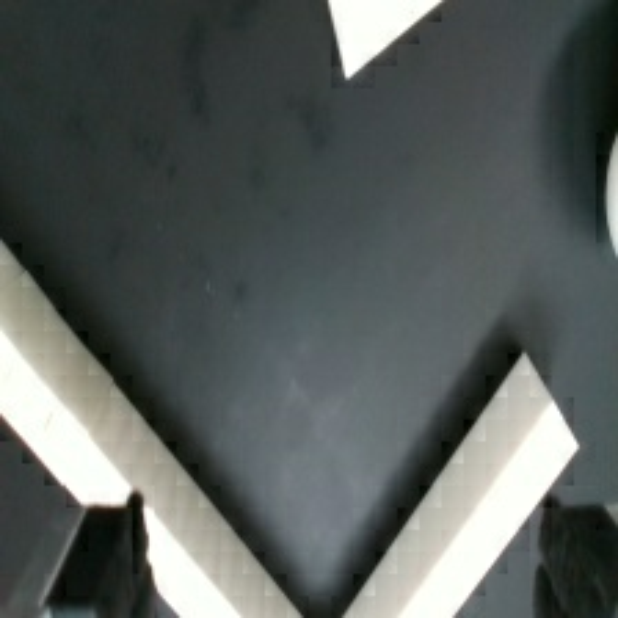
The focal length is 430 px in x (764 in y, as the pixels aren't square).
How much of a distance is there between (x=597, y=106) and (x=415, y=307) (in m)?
0.098

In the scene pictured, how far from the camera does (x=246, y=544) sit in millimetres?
250

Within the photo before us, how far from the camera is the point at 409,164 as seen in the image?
8.10 inches

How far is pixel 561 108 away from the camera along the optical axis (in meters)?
0.202

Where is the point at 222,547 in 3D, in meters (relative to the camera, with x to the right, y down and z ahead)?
(-0.049, 0.073, 0.232)

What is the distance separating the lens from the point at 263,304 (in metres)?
0.219

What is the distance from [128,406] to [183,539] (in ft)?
0.159

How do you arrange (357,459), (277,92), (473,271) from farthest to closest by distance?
(357,459) → (473,271) → (277,92)

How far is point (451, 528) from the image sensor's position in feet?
0.723

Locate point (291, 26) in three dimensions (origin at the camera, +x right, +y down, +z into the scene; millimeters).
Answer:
(-10, -69, 191)

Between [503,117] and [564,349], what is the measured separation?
80 mm

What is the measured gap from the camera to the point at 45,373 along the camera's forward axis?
0.194 meters

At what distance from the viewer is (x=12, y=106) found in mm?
195

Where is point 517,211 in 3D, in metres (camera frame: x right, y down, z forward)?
(0.099, -0.025, 0.212)

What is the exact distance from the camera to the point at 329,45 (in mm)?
194

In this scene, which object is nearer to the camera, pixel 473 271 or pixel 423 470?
pixel 473 271

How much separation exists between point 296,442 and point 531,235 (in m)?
0.133

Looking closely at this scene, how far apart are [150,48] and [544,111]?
0.179 metres

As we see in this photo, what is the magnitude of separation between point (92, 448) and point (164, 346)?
42mm

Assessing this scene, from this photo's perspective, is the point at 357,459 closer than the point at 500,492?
No

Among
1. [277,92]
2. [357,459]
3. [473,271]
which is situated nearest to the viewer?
[277,92]

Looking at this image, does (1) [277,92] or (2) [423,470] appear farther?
(2) [423,470]

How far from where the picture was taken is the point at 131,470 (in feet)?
0.683
